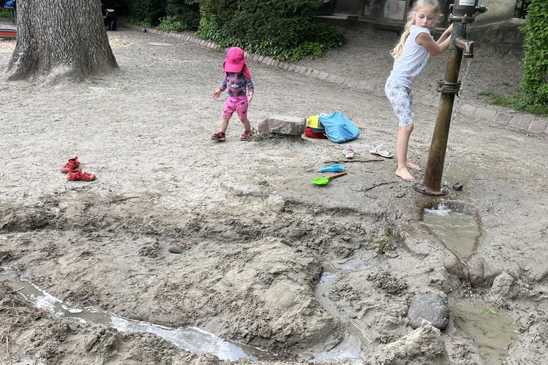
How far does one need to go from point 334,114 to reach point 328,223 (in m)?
2.67

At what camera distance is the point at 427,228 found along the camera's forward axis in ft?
13.2

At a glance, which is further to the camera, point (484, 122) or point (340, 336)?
point (484, 122)

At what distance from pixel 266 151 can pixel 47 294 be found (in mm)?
2997

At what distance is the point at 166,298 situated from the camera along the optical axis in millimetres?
3124

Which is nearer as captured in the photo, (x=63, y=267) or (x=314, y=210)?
(x=63, y=267)

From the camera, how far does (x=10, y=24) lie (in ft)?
62.8

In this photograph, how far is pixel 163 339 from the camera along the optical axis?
9.18ft

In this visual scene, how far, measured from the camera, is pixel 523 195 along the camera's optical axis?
15.2 feet

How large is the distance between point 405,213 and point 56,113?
5.07 metres

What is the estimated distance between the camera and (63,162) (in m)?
5.20

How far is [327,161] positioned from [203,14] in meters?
11.0

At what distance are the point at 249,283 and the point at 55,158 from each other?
308 centimetres

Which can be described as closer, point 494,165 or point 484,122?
point 494,165

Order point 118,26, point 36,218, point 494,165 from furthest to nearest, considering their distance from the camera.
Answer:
point 118,26
point 494,165
point 36,218

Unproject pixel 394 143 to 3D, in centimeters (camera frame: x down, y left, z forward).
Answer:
(-45, -140, 624)

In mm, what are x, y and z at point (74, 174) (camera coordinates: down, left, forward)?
(-75, 1793, 4752)

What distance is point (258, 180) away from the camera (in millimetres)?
4802

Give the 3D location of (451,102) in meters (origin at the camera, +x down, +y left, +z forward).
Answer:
(-0.65, -1.45, 4.39)

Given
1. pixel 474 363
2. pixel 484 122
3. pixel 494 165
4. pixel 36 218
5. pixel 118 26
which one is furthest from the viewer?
pixel 118 26

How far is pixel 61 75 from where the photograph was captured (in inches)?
346

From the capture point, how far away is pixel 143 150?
18.5 ft

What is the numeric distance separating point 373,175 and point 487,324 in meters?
2.09
